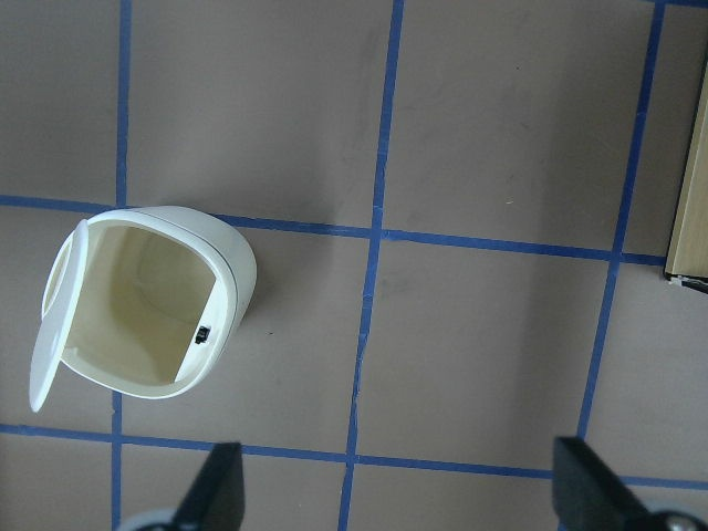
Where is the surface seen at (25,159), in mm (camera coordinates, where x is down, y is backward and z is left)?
(-96, -477, 314)

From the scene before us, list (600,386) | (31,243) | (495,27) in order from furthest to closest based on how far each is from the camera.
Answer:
(600,386) > (31,243) > (495,27)

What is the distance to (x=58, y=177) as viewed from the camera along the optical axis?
1.577ft

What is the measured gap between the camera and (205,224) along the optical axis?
0.419 metres

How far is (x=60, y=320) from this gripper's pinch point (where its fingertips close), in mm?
222

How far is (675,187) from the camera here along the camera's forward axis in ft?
1.609

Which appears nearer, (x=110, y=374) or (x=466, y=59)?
(x=110, y=374)

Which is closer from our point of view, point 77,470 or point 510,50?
point 510,50

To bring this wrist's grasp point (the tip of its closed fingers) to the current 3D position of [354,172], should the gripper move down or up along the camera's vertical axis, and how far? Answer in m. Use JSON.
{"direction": "up", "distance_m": 0.145}

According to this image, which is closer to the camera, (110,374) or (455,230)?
(110,374)

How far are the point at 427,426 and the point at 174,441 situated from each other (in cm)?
26.6

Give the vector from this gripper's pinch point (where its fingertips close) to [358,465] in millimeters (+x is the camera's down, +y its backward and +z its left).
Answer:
(156, -383, 13)

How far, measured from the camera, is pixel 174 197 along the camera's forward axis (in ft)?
1.595

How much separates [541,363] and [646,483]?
0.187 m

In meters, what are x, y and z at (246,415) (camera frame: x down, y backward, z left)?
(0.159, -0.530, 0.119)

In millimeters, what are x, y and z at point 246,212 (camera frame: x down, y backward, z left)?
(-47, -490, 110)

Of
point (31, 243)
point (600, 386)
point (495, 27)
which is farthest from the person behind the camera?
point (600, 386)

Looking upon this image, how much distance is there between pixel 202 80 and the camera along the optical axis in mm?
466

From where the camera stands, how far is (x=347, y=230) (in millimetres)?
495

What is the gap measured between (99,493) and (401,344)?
36.3cm

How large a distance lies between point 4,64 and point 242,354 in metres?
0.345

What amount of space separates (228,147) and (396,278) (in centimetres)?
20.3

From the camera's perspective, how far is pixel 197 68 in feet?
1.521

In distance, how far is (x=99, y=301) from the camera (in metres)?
0.433

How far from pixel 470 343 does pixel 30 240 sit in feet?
1.456

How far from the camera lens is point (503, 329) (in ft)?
1.692

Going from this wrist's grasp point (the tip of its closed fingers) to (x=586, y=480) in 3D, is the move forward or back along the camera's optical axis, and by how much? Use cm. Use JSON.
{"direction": "back", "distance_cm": 3.6}
